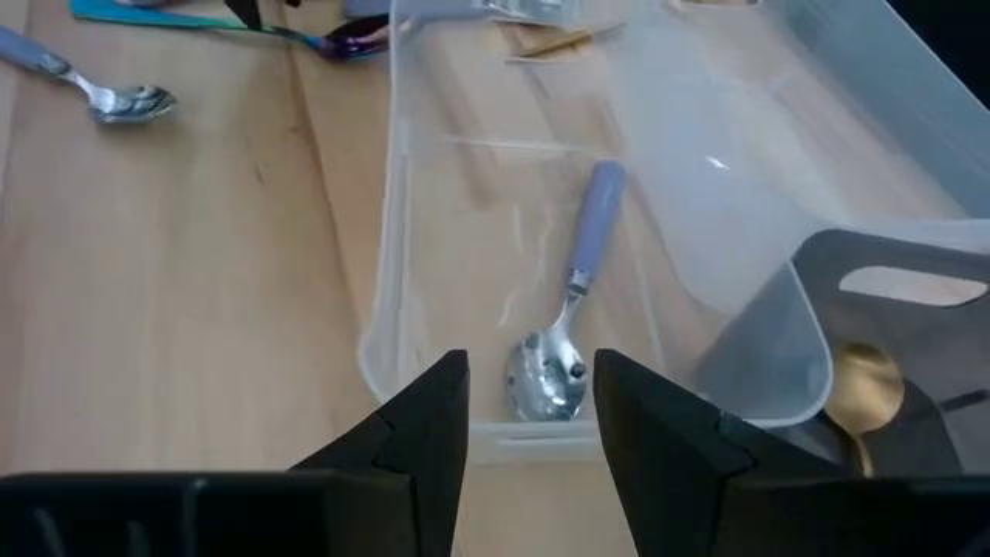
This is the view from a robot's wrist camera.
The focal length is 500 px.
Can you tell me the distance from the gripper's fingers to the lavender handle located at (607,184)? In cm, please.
My estimate: 18.8 cm.
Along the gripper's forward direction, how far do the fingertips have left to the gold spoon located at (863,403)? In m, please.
Approx. 0.091 m.
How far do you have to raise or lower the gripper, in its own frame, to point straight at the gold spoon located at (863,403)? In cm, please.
Shift 7.2 cm down.
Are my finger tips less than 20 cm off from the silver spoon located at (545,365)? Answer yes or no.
yes
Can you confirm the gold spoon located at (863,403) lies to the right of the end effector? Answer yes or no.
yes
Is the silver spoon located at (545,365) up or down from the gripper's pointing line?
It's down.
